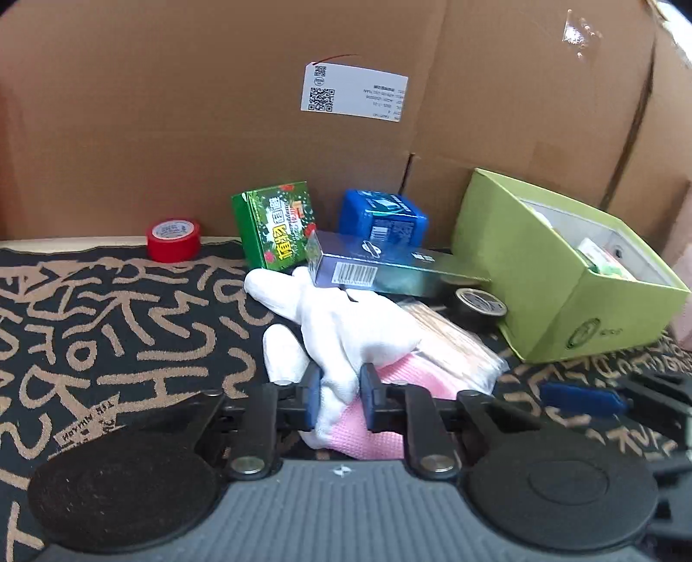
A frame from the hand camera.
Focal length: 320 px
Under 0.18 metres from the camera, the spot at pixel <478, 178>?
no

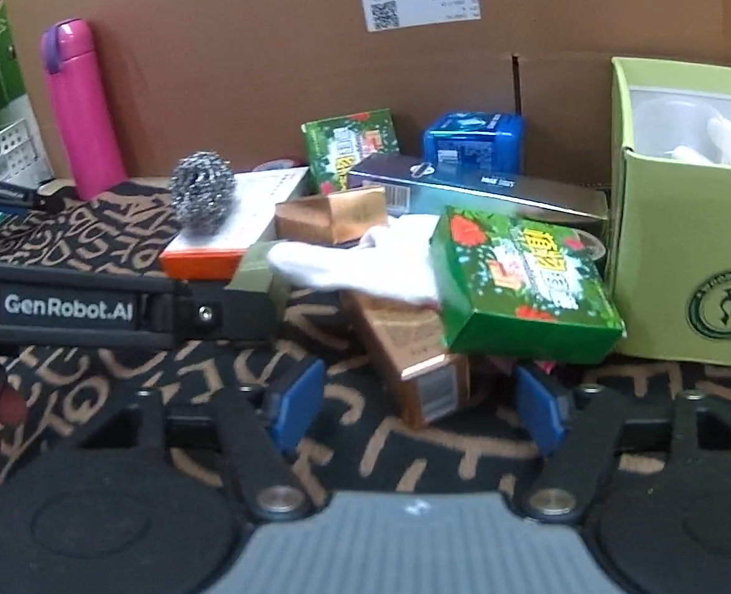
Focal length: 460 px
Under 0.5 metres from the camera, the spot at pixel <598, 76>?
yes

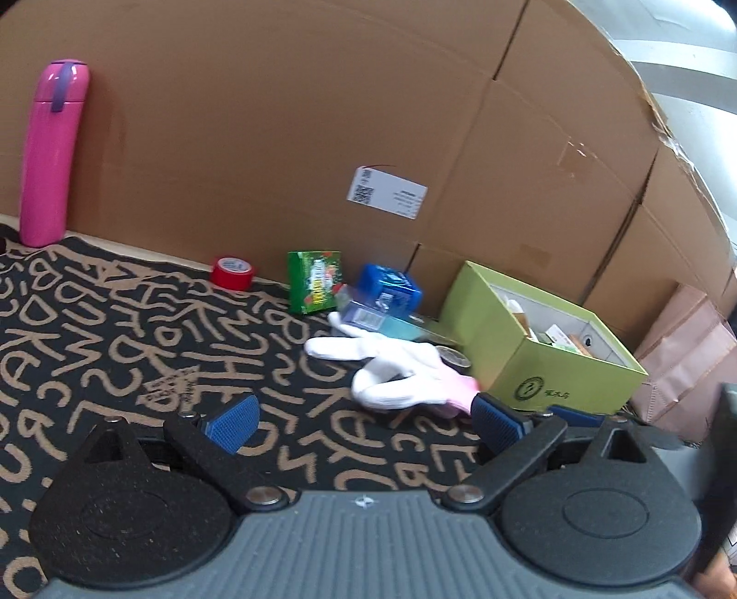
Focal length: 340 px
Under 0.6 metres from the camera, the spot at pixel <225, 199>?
yes

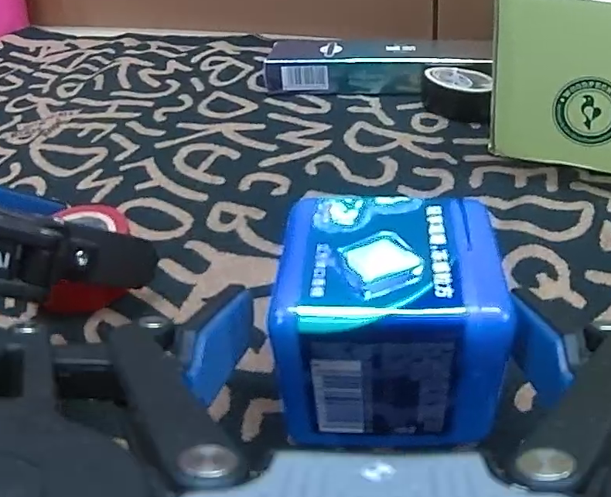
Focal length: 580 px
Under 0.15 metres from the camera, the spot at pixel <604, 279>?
no

